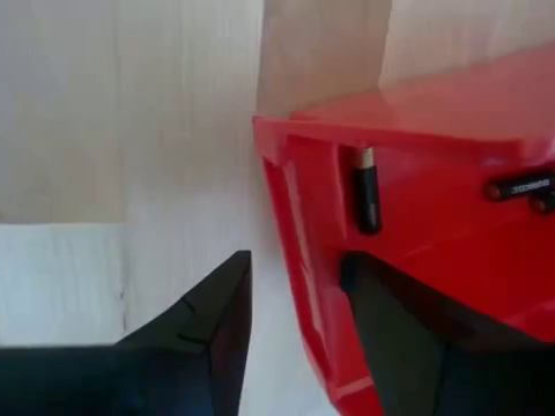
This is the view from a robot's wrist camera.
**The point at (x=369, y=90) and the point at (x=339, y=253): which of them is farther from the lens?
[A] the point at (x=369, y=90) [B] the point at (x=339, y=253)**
[A]

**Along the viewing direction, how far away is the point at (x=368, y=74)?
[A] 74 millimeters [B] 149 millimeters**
[B]

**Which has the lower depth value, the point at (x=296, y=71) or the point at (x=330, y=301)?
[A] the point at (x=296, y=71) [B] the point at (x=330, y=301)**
[B]

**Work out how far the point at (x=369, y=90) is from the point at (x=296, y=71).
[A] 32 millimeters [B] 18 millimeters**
[A]

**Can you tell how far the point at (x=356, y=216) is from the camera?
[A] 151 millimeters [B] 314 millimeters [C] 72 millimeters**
[A]

